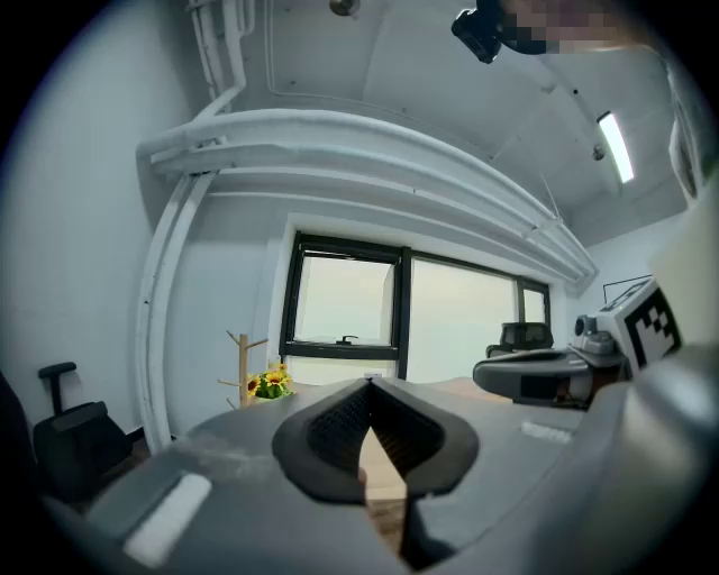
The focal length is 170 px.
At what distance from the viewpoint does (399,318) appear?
1309 mm

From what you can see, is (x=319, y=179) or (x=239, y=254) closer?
(x=239, y=254)

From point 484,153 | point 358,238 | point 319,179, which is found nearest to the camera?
point 484,153

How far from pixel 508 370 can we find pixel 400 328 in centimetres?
121.1

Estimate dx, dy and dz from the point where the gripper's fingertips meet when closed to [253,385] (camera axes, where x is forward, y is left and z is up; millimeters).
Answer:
(387, 396, -292)

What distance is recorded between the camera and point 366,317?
135.8 cm

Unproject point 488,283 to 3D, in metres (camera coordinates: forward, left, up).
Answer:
(1.622, -1.394, 0.065)

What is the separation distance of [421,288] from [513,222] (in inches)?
39.37

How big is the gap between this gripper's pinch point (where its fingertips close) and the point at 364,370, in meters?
1.289

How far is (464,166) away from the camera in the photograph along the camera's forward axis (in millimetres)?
773

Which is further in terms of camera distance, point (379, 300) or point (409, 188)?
point (379, 300)

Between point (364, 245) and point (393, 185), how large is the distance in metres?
0.517

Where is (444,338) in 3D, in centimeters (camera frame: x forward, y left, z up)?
(139.9, -73.7, -44.1)

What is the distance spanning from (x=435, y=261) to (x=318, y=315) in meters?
1.136

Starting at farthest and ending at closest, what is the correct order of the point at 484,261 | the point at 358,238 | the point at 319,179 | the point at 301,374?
the point at 484,261 → the point at 358,238 → the point at 301,374 → the point at 319,179

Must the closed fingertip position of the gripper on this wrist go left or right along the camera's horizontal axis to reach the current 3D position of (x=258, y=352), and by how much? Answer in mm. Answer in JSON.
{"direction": "left", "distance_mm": 586}

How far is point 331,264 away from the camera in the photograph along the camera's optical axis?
1.366m

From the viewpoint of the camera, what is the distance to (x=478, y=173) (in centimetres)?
79.3

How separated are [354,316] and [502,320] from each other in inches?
66.43

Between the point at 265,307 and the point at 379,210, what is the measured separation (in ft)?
3.231

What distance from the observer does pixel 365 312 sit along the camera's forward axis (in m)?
1.363

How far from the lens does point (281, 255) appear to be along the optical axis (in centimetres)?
99.2

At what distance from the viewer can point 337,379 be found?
3.967 feet

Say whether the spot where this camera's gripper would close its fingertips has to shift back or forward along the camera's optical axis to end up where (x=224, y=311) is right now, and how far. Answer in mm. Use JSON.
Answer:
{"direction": "forward", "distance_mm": 739}

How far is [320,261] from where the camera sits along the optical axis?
1355mm

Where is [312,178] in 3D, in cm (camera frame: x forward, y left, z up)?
(100.1, 33.1, 75.5)

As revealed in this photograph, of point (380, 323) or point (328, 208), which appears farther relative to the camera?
point (380, 323)
